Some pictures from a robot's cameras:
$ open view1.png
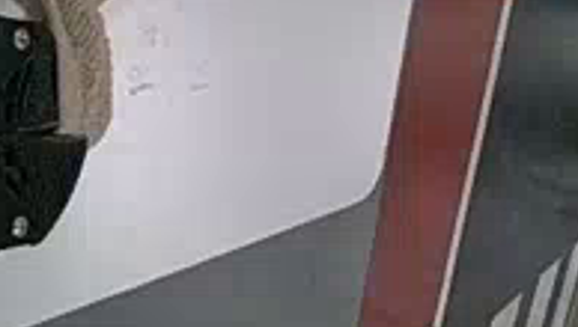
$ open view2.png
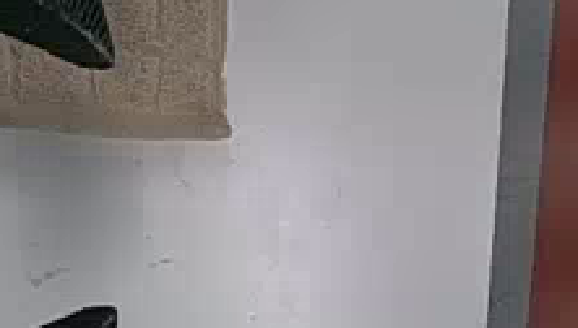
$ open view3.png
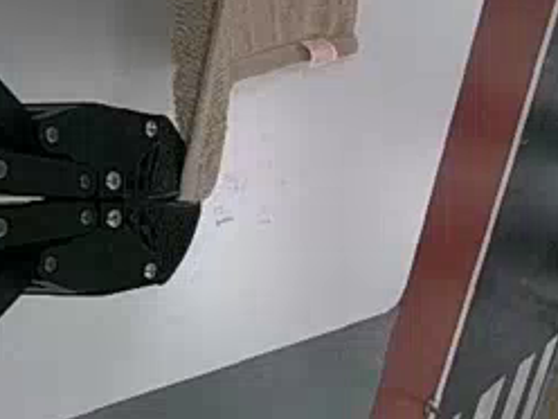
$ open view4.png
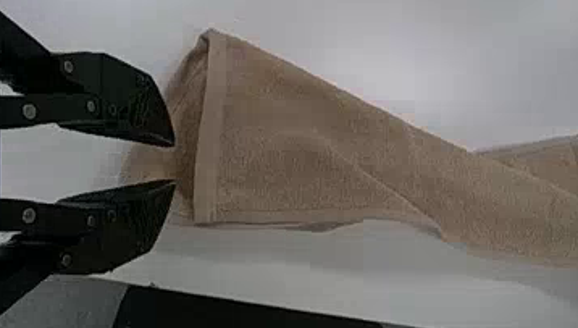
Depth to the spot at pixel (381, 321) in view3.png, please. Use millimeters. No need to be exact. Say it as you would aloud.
Two thousand three hundred eight millimetres
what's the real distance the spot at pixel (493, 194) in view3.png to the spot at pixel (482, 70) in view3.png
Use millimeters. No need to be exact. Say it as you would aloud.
Eight hundred ninety-four millimetres
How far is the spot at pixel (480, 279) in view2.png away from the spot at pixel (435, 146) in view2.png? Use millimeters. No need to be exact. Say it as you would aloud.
One hundred twenty-two millimetres
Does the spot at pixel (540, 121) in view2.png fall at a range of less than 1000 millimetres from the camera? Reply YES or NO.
NO
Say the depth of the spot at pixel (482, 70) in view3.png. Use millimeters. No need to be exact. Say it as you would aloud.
Two thousand two hundred forty-seven millimetres
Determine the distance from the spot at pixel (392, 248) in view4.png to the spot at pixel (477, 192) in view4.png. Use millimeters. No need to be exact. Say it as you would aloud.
Ninety-nine millimetres
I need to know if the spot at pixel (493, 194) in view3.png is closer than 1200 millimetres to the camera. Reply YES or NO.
NO
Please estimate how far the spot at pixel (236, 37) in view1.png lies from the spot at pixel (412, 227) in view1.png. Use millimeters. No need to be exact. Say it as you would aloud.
Two thousand four hundred eighty-five millimetres
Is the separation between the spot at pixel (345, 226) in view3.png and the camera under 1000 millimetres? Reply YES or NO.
YES
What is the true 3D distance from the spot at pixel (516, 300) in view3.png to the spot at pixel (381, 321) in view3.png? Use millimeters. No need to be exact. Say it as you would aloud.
Two thousand two hundred millimetres
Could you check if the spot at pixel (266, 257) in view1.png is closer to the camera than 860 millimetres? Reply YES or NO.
NO
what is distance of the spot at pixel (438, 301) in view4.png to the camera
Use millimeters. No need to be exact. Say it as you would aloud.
Three hundred forty-eight millimetres
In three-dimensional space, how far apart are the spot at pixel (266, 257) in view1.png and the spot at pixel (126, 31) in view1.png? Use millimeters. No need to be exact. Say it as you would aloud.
One thousand six hundred fifty-six millimetres
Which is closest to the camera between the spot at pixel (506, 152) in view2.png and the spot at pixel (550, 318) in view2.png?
The spot at pixel (506, 152) in view2.png
